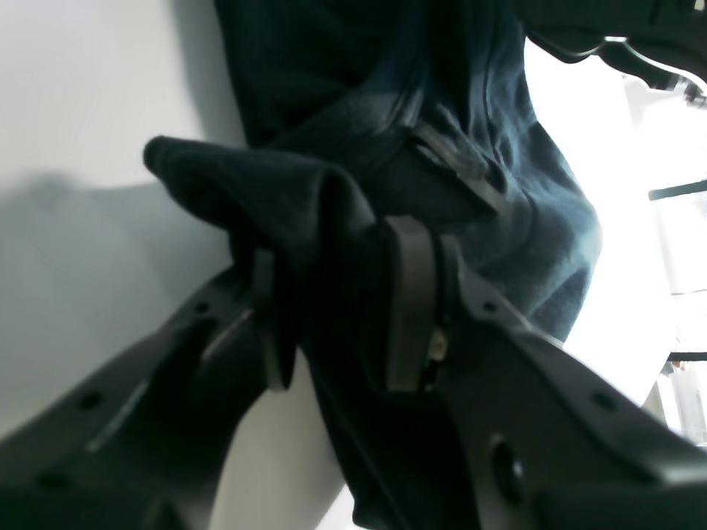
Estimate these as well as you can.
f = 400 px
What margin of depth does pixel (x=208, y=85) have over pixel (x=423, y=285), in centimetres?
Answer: 5.4 cm.
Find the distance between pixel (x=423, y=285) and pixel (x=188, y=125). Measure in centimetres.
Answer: 10.2 cm.
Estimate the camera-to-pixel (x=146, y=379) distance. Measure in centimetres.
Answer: 6.5 cm.
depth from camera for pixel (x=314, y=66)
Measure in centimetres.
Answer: 15.5 cm.
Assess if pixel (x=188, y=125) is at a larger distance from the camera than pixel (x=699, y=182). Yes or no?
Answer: No.
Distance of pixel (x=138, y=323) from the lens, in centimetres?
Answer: 11.9 cm.
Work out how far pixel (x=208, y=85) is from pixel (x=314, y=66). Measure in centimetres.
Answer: 4.1 cm.
